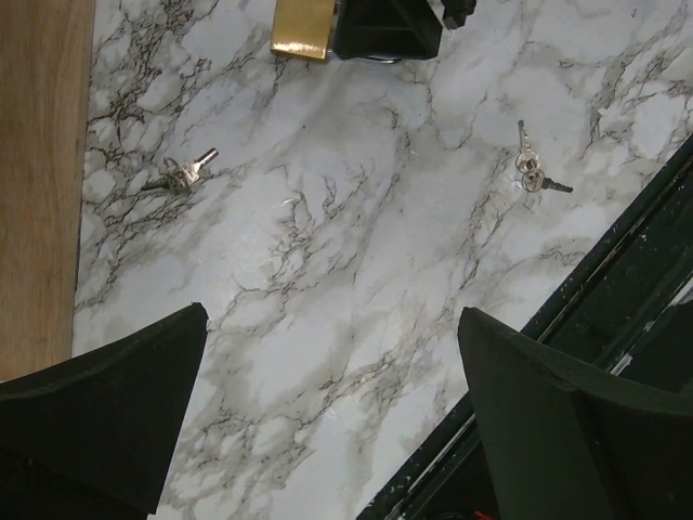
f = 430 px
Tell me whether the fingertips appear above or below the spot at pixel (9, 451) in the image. above
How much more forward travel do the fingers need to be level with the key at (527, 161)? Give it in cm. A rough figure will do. 22
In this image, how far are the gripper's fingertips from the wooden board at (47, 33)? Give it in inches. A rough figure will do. 14
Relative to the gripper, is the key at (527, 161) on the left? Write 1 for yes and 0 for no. 0
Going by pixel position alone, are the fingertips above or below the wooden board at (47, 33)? below
